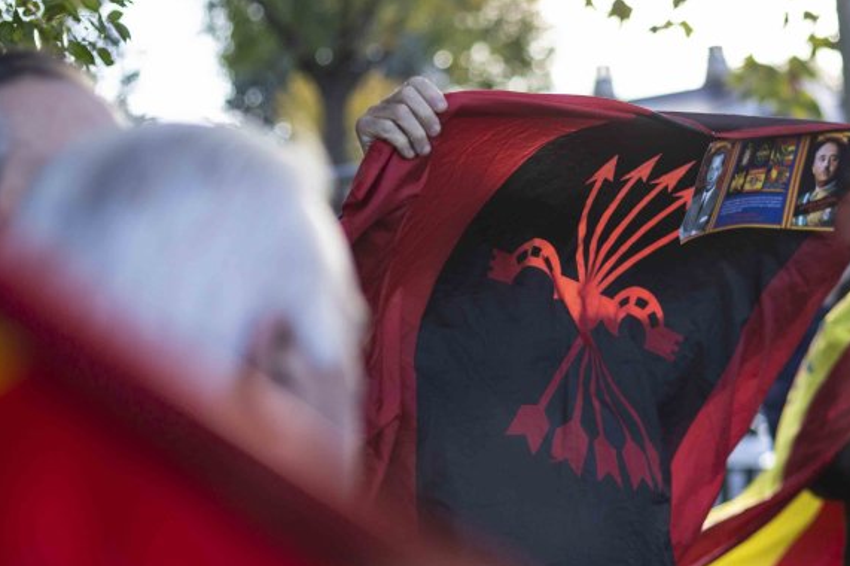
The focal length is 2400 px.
Query: Report the depth value at the white-haired person. Use cm.
Result: 145
